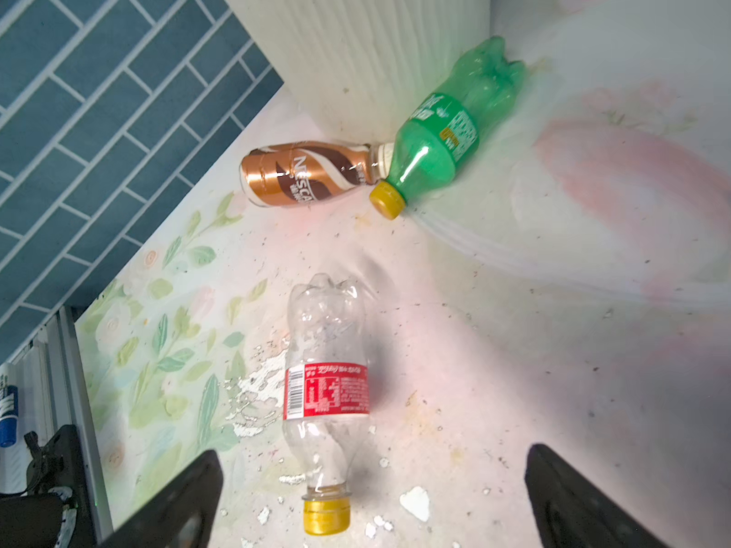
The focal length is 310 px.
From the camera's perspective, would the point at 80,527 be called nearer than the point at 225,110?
Yes

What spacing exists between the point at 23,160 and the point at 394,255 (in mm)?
476

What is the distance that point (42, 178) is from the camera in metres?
0.412

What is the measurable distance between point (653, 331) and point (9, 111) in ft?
2.129

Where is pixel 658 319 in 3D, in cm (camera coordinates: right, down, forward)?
(18.5, 2.7, 19.1)

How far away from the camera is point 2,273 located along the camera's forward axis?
1.419ft

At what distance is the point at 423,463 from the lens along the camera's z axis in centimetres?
21.1

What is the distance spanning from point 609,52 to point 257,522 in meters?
0.483

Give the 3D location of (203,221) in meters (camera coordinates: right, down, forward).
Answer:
(-0.222, -0.067, 0.433)

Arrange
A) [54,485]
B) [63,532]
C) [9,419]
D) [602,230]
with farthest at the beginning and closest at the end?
[9,419], [54,485], [63,532], [602,230]

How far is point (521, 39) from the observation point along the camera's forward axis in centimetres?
33.0

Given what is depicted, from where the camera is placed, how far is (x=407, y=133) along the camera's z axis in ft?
0.858

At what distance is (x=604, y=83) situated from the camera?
0.890ft

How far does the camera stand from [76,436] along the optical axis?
14.20 inches

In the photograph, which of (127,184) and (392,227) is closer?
(392,227)

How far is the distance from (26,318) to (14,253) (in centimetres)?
10.7

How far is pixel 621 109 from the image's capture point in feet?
0.840

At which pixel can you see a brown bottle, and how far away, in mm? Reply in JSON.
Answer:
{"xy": [304, 172], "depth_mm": 309}
